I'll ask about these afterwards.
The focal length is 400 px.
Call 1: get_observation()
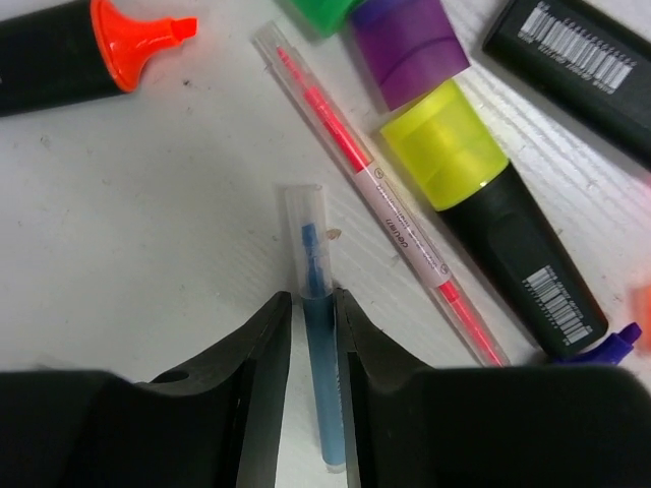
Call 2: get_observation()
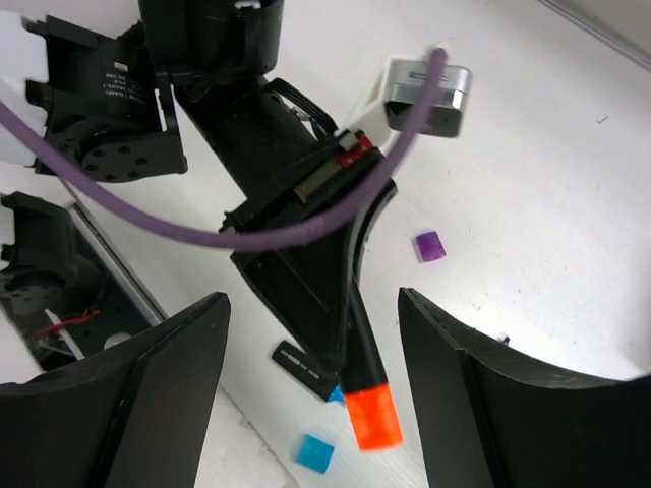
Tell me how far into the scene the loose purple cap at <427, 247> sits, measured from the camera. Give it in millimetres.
452 mm
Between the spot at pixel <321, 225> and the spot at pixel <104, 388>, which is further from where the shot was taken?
the spot at pixel <321, 225>
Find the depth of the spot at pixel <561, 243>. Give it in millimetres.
465 mm
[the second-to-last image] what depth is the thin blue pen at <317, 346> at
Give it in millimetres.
151 mm
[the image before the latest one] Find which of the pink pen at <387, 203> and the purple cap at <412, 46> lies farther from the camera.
the pink pen
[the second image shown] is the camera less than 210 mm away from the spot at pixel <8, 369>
no
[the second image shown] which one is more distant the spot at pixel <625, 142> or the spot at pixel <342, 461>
the spot at pixel <625, 142>
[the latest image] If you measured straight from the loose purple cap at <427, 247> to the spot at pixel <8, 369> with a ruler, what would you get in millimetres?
469 mm
